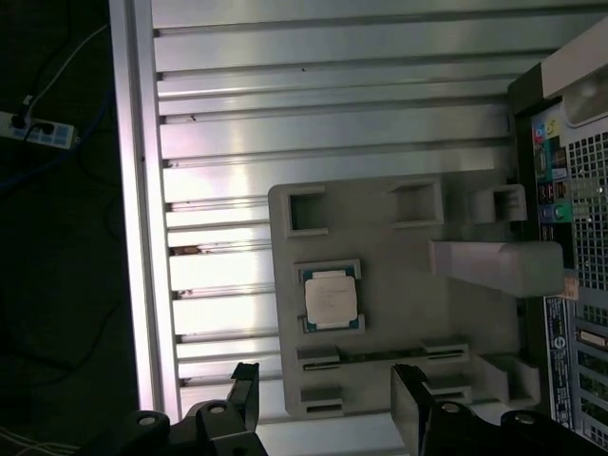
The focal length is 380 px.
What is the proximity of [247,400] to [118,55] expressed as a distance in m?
0.336

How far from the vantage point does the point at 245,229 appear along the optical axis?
340mm

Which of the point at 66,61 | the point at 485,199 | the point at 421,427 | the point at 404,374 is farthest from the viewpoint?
the point at 66,61

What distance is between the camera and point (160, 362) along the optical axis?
0.337 m

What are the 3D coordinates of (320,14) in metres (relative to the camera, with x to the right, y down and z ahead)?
(0.015, -0.199, 0.341)

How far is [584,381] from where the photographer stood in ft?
1.032

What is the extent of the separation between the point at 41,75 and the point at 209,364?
1.223 m

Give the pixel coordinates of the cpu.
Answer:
[332,297]

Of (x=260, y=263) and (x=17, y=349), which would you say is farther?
(x=17, y=349)

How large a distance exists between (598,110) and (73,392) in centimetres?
139.9

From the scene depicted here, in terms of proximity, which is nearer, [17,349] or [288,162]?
[288,162]

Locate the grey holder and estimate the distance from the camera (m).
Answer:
(399, 286), 0.337 m

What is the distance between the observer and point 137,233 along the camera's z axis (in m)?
0.334

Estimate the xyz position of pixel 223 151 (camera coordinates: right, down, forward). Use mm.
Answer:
(-72, -73, 339)

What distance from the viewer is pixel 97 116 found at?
1128 mm

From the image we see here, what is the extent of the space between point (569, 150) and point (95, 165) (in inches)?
47.23

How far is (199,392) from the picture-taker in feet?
1.107

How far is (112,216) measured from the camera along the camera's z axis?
1.137m

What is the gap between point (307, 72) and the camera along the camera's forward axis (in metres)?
0.341
